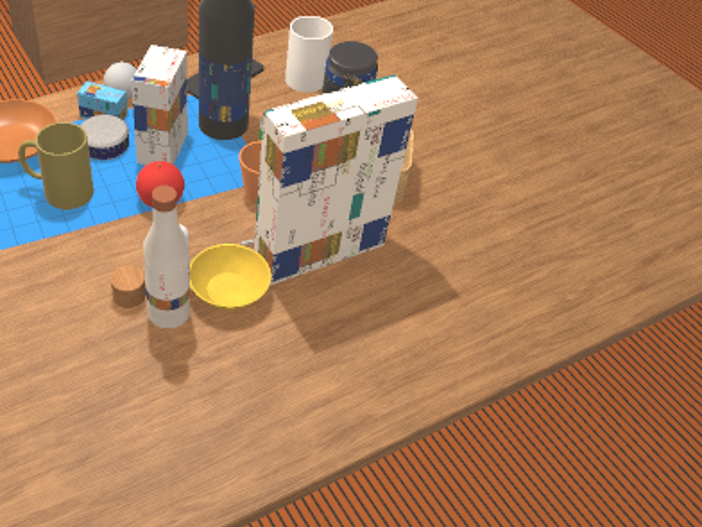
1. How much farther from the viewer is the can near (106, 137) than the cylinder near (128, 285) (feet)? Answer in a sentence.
The camera's distance to the can near (106, 137) is greater than its distance to the cylinder near (128, 285) by 0.7 feet.
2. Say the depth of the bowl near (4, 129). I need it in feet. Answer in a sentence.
The camera's distance to the bowl near (4, 129) comes out to 4.6 feet.
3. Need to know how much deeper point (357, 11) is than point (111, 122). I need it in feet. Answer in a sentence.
Compared with point (111, 122), point (357, 11) is farther from the lens by 1.2 feet.
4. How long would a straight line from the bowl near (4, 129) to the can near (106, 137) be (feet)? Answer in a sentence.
The actual distance between the bowl near (4, 129) and the can near (106, 137) is close to 0.6 feet.
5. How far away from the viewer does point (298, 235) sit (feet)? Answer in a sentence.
Relative to the camera, point (298, 235) sits at a depth of 3.9 feet.
